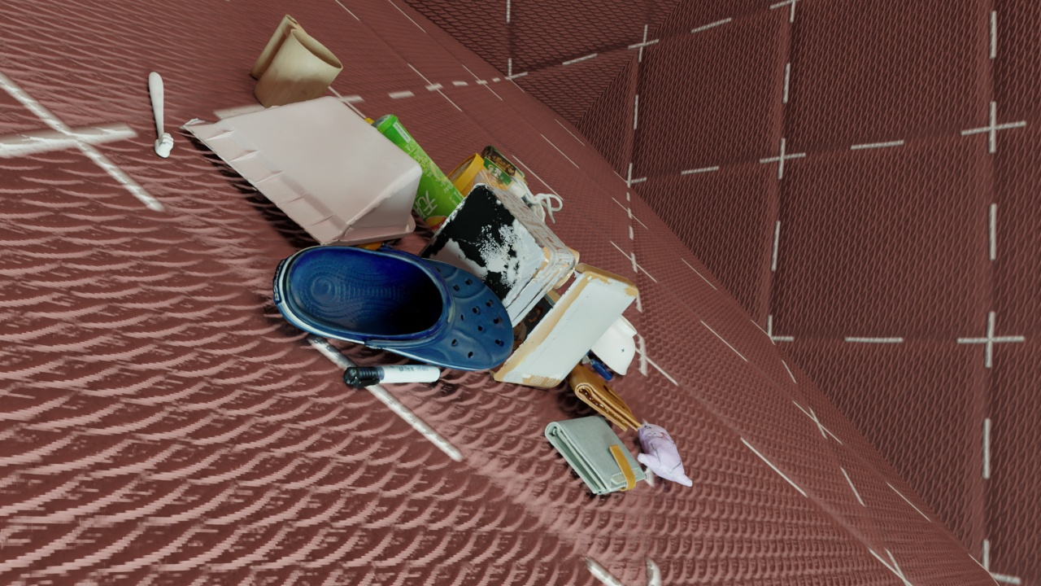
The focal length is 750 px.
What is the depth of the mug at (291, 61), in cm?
106.5
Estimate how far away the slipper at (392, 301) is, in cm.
71.4
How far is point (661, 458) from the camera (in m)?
0.999
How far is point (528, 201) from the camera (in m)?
0.986
